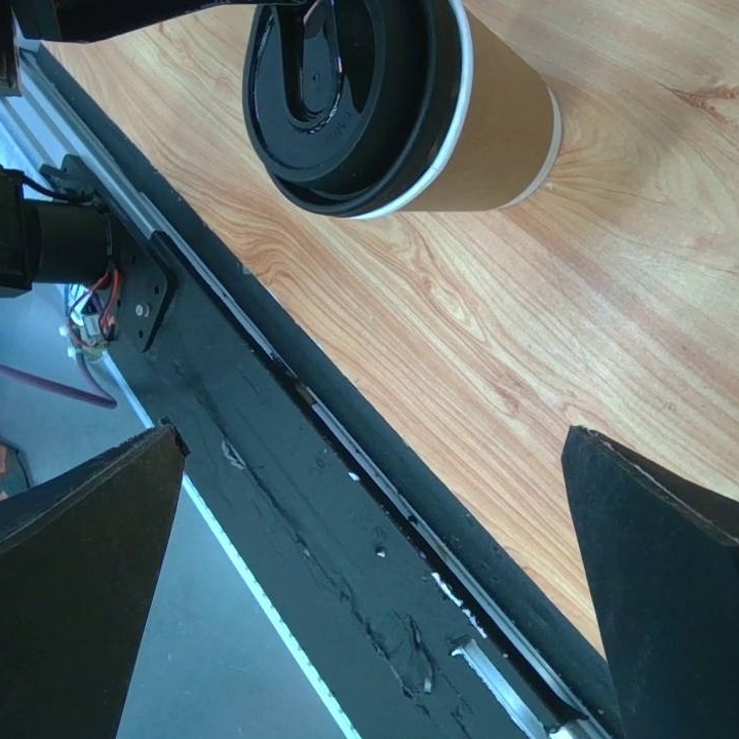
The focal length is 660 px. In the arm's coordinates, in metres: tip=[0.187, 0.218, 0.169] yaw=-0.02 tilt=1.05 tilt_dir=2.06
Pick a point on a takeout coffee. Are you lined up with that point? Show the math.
Takeout coffee: at (498, 140)
Where the gripper would land if lowered vertically: (626, 400)
Offset right in the picture ~ -0.022 m
Offset up in the picture ~ 0.096 m
Picture right, in the arm's axes = (cos(yaw), sin(yaw)) = (cos(-0.02), sin(-0.02)) = (1.000, -0.020)
Picture up, in the arm's axes = (-sin(yaw), cos(yaw)) = (0.020, 1.000)
Move = offset right * picture right + offset up * picture up = -0.022 * (1.000, -0.020) + 0.096 * (0.020, 1.000) = (-0.020, 0.096) m
New position = tip + move = (0.187, 0.218) + (-0.020, 0.096) = (0.167, 0.314) m
Distance to move = sqrt((-0.020)**2 + 0.096**2) = 0.098 m
Lined up (within 0.02 m)? 0.098 >= 0.02, so no
